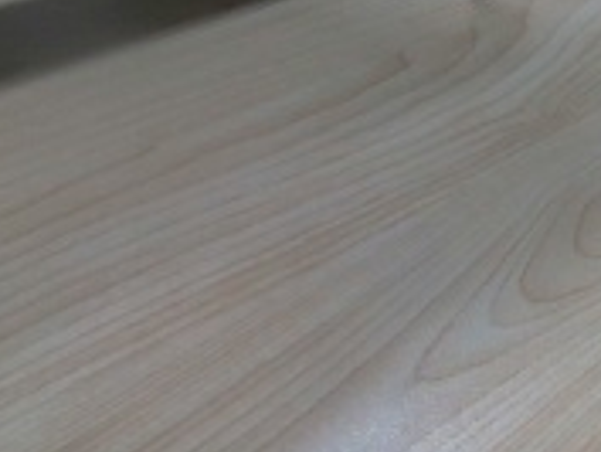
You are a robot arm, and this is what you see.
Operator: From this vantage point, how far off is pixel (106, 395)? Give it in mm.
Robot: 160mm.
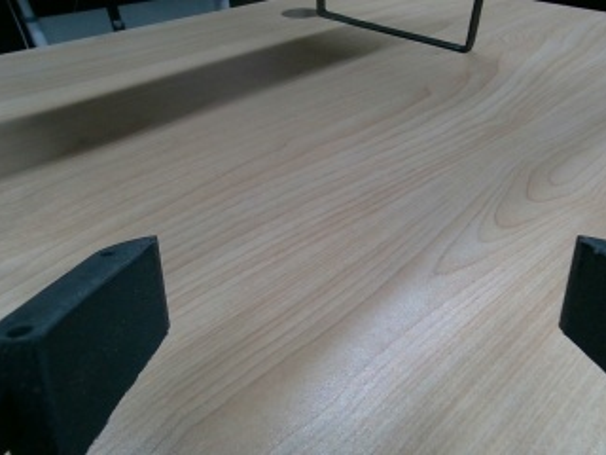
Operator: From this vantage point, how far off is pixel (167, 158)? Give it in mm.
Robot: 242mm.
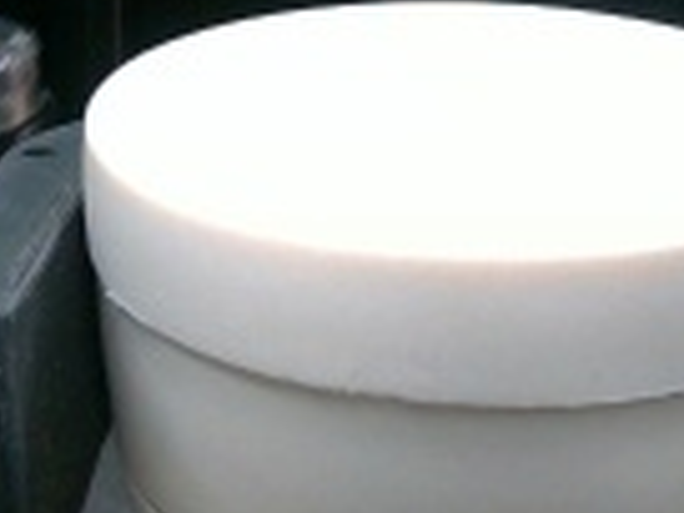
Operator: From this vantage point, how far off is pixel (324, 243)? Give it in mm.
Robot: 63mm.
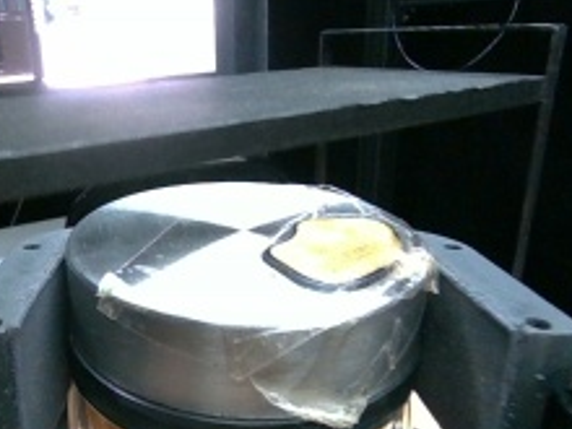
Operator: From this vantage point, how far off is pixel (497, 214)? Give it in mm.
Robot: 1470mm.
